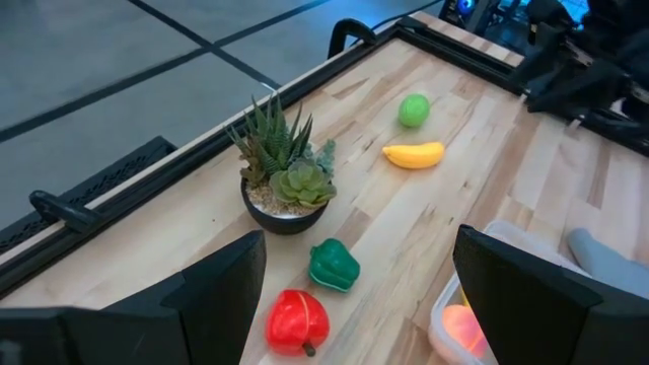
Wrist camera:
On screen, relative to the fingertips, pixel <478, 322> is lower.
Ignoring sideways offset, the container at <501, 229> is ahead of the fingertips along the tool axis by 9 inches.
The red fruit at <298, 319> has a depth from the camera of 11 inches.
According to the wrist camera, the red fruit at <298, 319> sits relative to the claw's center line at 6 inches down.
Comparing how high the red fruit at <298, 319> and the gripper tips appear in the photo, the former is lower.
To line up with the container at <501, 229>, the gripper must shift right.
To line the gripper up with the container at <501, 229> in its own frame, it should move 7 inches right and 5 inches down.
